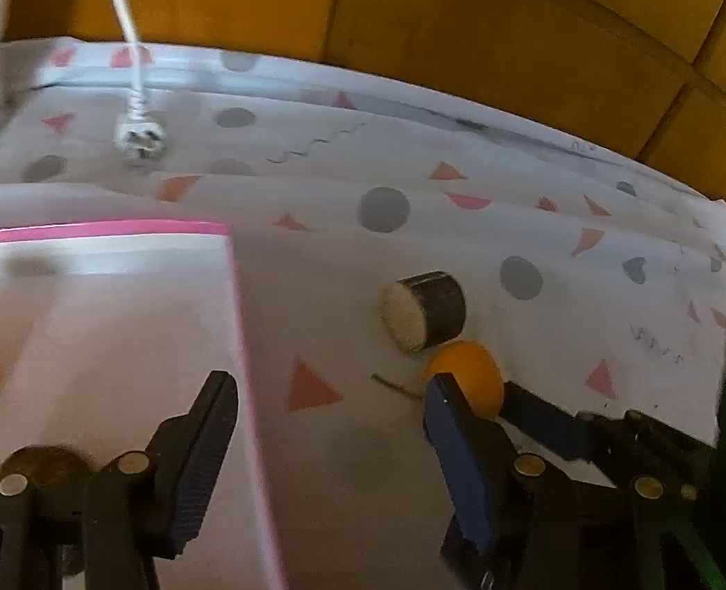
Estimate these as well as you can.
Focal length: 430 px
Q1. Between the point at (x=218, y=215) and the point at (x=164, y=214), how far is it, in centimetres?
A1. ~3.0cm

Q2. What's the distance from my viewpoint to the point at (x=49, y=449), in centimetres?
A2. ~11.3cm

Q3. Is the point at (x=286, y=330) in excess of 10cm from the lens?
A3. yes

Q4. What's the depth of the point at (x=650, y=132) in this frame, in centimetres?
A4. ~39.3cm

